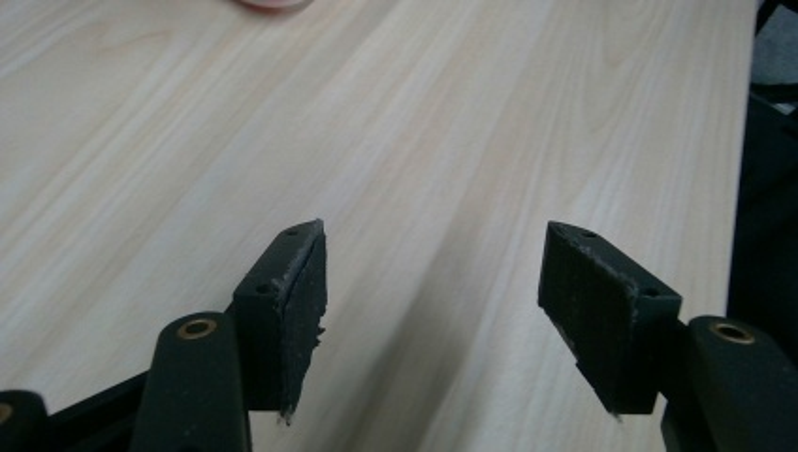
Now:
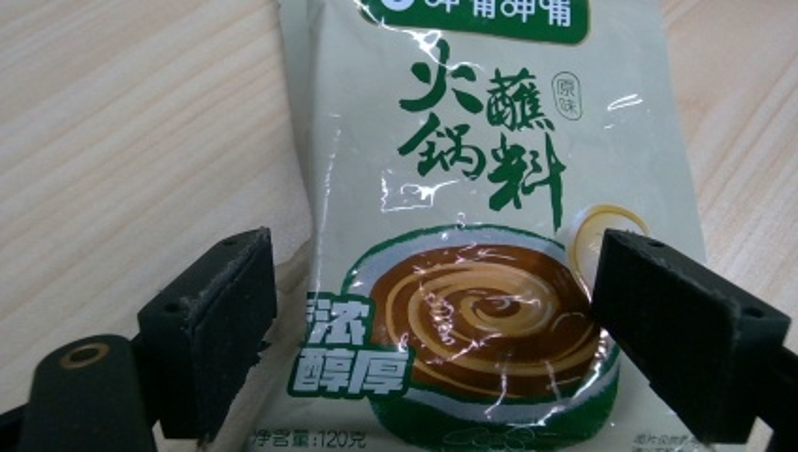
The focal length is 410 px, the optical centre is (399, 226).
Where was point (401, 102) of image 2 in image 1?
out of view
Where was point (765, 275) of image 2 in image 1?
[25, 362]
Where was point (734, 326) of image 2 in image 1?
on the gripper
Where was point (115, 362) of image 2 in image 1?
on the gripper
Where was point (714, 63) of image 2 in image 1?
[20, 132]
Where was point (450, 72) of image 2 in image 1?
out of view
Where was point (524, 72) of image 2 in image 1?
out of view
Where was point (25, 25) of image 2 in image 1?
out of view
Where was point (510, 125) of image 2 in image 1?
out of view
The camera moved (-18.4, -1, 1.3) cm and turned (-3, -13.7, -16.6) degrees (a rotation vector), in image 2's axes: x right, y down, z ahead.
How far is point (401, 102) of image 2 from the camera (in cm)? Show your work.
Same point in image 1: out of view, so can't triangulate
Depth by eye ≈ 11.7 cm
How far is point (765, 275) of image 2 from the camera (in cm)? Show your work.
Same point in image 1: (25, 362)
Lens distortion: small
Without the rotation = (25, 362) rotated by (3, 13.7, 16.6) degrees = (161, 239)
Parallax in x = 161 − 765 = -604 px
Pixels from centre = 161 − 399 = -238 px
Depth = (focal length × move right − pixels from centre × move ahead) ÷ parallax = (410 × (-18.4) − (-238) × 1.3) ÷ (-604) = (-7544 − (-309.4)) ÷ (-604) = -7234.6 ÷ (-604) = 12.0 cm
